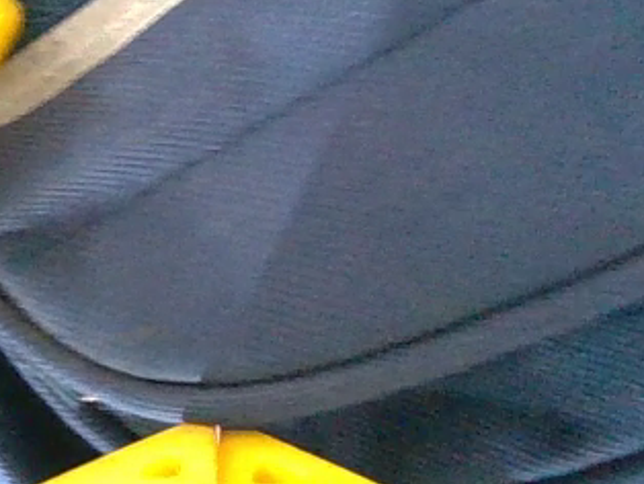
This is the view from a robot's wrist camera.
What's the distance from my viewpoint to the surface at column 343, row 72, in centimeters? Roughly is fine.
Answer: 8 centimeters
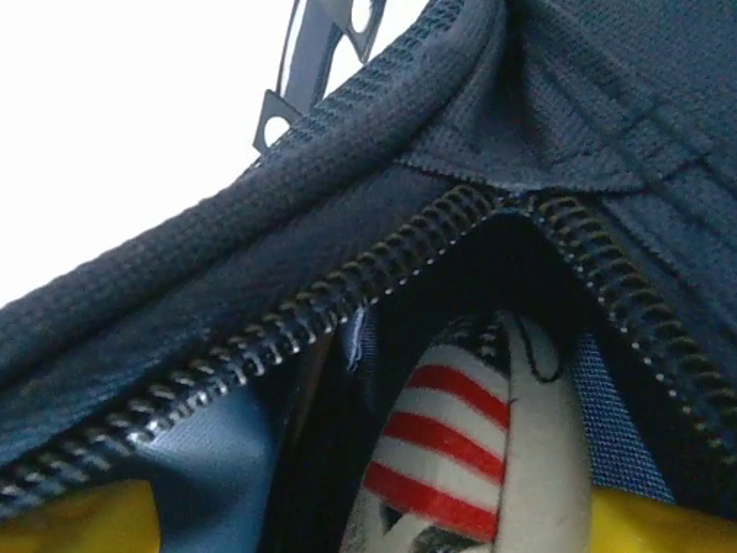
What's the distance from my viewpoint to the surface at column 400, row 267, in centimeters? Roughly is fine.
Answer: 8 centimeters
